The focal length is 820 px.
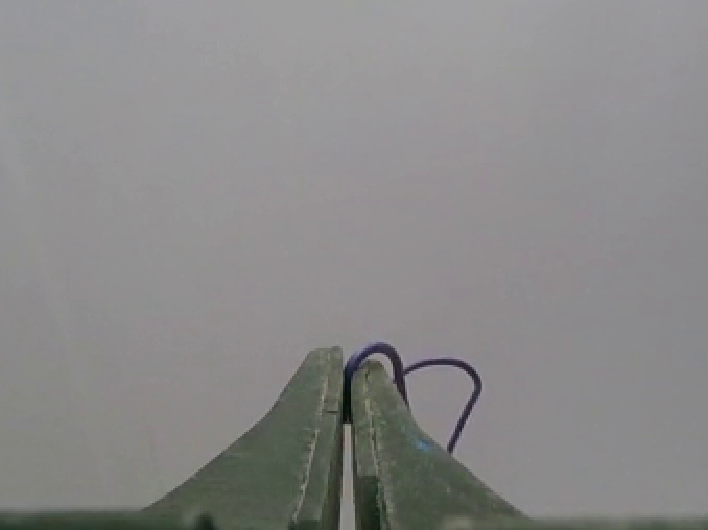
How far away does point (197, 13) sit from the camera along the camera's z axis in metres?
0.61

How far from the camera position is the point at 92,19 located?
581mm

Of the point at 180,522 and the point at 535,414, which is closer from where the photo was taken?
the point at 180,522

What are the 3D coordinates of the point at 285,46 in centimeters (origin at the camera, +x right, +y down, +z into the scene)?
(-5.4, -17.2, 65.0)

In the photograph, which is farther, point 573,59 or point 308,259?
point 573,59

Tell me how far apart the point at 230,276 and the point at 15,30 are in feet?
0.79

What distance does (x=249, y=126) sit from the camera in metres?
0.65

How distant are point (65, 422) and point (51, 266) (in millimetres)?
122

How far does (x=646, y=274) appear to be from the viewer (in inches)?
34.90

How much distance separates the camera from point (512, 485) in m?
0.85

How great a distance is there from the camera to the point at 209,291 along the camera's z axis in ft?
2.16

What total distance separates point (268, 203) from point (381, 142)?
4.51 inches

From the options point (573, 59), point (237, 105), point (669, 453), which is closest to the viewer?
point (237, 105)

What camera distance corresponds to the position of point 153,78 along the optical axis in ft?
1.99

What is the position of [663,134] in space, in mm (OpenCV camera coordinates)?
(327, -138, 864)

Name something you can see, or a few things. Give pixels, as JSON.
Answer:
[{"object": "thin dark purple cable", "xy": [477, 378]}]

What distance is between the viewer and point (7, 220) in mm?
579

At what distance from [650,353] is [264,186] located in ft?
1.64
